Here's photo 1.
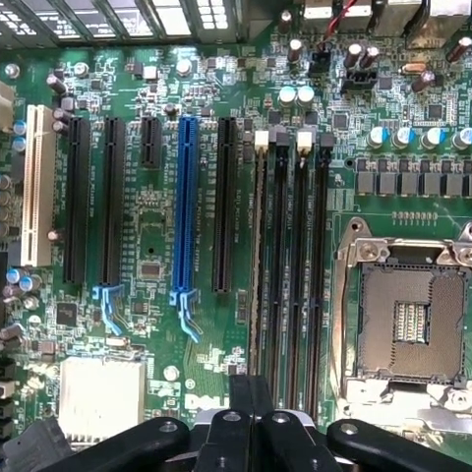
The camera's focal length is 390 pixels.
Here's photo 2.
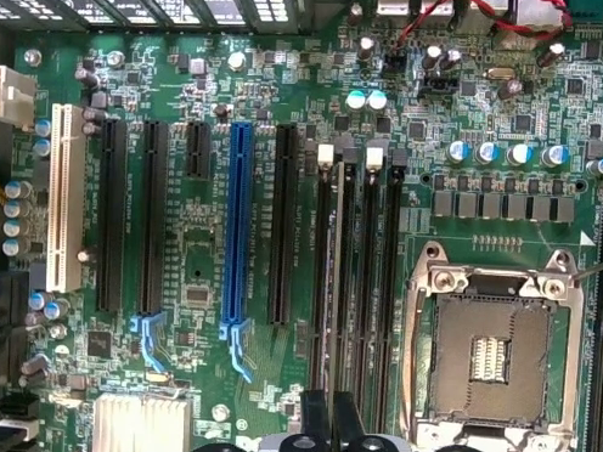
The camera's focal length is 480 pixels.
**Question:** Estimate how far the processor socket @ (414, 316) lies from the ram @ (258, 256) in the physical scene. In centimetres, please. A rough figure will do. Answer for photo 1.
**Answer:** ~8 cm

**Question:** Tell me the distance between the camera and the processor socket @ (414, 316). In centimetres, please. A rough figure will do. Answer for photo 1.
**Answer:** ~19 cm

